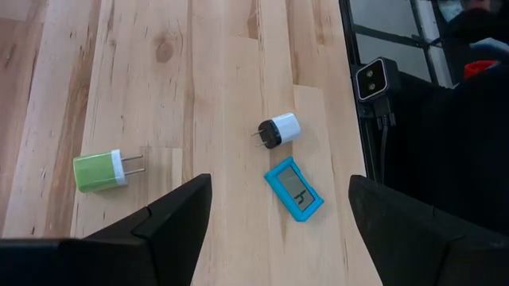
Operator: In the camera view, is neither 'the gripper is left of the green-and-white plug adapter' nor 'the green-and-white plug adapter is right of the gripper' false?
Robot: No.
Operator: In a left-right mirrored copy of this photo, which side shows the green-and-white plug adapter, right or left?
Robot: Right.
Operator: If a horizontal line swept down the image from its top edge, which would it touch first, the white charger or the blue digital clock?
Robot: The white charger.
